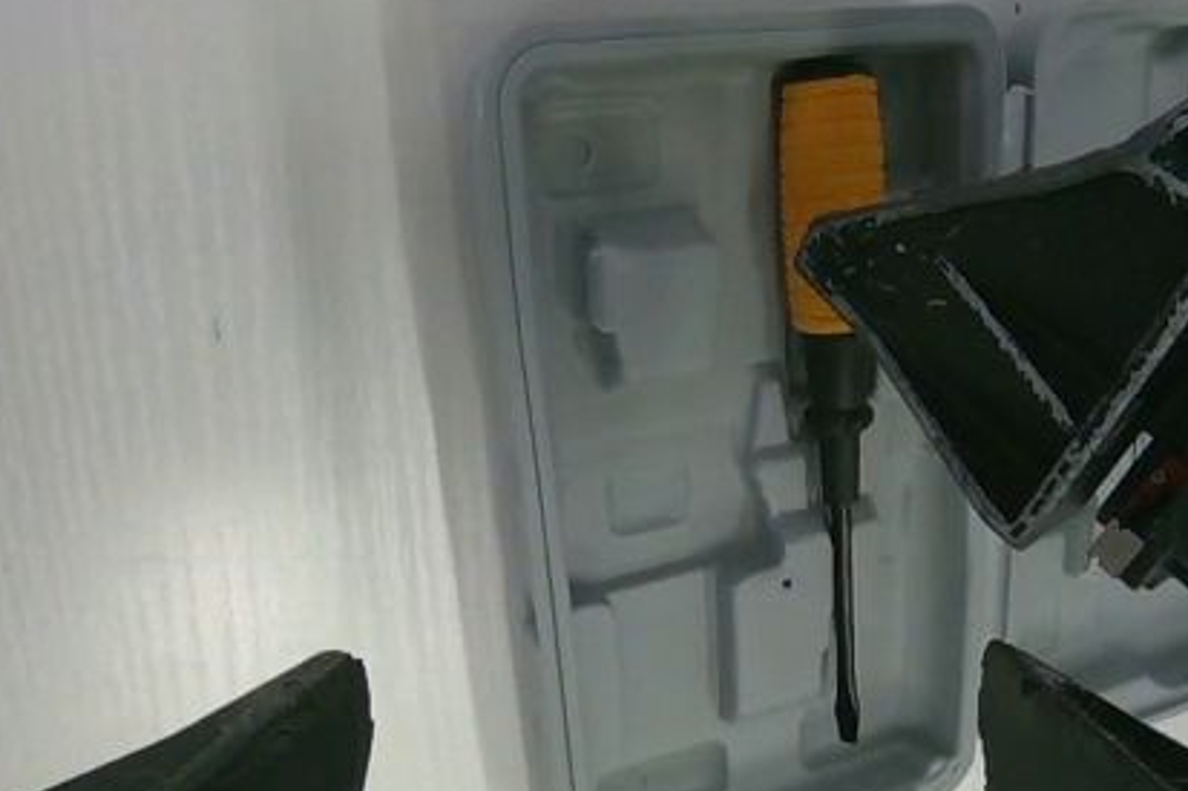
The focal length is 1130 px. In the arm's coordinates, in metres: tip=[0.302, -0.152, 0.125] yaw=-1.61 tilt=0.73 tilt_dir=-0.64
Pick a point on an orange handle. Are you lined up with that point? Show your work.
Orange handle: pixel (829, 145)
Spot straight below the gripper: (447, 493)
Offset right in the picture ≈ 0.079 m
Offset up in the picture ≈ 0.071 m
Picture right, in the arm's axes = (cos(yaw), sin(yaw)) = (cos(-1.61), sin(-1.61)) = (-0.039, -0.999)
Picture up, in the arm's axes = (-sin(yaw), cos(yaw)) = (0.999, -0.039)
Move = offset right × picture right + offset up × picture up = 0.079 × (-0.039, -0.999) + 0.071 × (0.999, -0.039) = (0.068, -0.082) m
New position = tip + move = (0.302, -0.152) + (0.068, -0.082) = (0.370, -0.234) m
Length of the move = √(0.068² + (-0.082)²) = 0.107 m
Lined up (within 0.02 m)? 0.107 ≥ 0.02, so no
